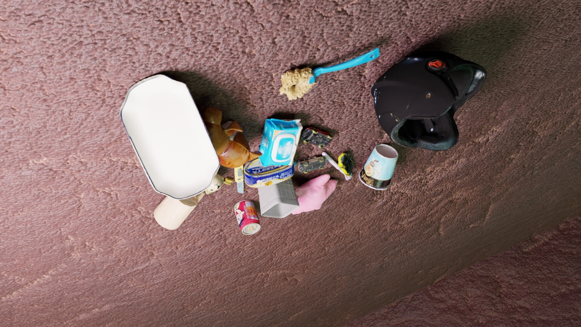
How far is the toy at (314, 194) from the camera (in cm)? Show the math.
Edges: (291, 212), (336, 187)
Real size parallel to the image plane ≈ 16.9 cm
Apparent size = sqrt((336 - 291)^2 + (212 - 187)^2) = 51 px
Focal length ≈ 420 px
Depth = focal length * real size / apparent size = 420 * 16.9 / 51 = 139.2 cm
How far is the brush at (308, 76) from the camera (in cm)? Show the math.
Edges: (280, 80), (379, 55)
Real size parallel to the image plane ≈ 24.2 cm
Apparent size = sqrt((379 - 280)^2 + (80 - 55)^2) = 102 px
Depth = focal length * real size / apparent size = 420 * 24.2 / 102 = 99.6 cm
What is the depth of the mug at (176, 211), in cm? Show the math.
Edges: (203, 192), (171, 230)
Real size parallel to the image plane ≈ 14.0 cm
Apparent size = sqrt((203 - 171)^2 + (230 - 192)^2) = 50 px
Depth = focal length * real size / apparent size = 420 * 14.0 / 50 = 117.6 cm
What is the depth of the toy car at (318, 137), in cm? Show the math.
Edges: (302, 131), (330, 141)
Real size parallel to the image plane ≈ 8.3 cm
Apparent size = sqrt((330 - 302)^2 + (141 - 131)^2) = 30 px
Depth = focal length * real size / apparent size = 420 * 8.3 / 30 = 116.2 cm
